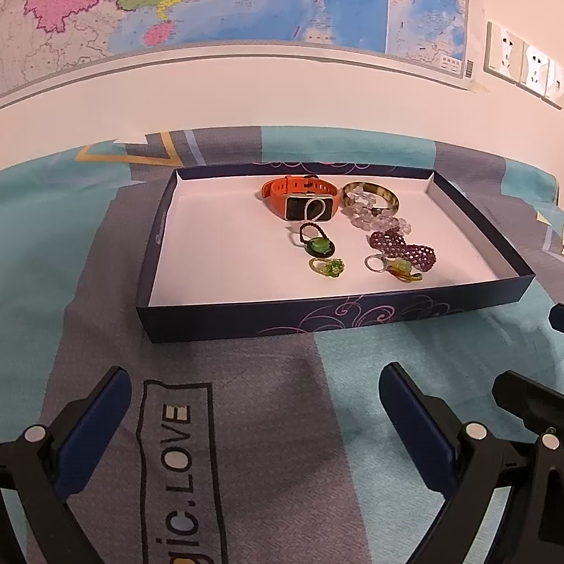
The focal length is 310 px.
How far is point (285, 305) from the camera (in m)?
0.163
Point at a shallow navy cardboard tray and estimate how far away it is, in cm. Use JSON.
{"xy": [166, 324], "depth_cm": 16.5}
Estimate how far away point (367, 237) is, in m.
0.252
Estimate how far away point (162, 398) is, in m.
0.151
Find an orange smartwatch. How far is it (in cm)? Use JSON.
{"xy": [292, 197], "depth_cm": 25.1}
